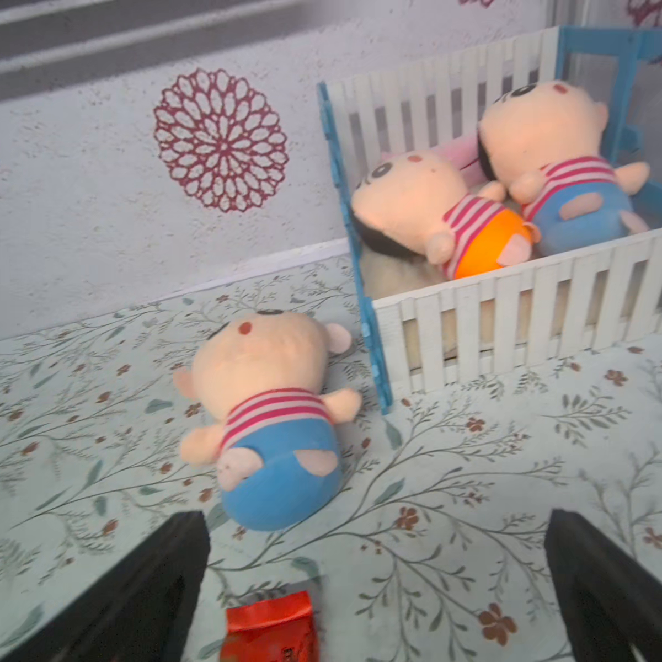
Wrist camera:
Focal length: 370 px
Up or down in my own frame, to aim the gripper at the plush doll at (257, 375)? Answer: down
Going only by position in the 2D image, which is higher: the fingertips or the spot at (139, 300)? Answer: the spot at (139, 300)
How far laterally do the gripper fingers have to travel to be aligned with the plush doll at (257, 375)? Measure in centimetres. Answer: 9.1 centimeters to the left
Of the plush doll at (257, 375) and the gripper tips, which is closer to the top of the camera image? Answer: the plush doll at (257, 375)
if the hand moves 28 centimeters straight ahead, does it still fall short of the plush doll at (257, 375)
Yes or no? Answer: no
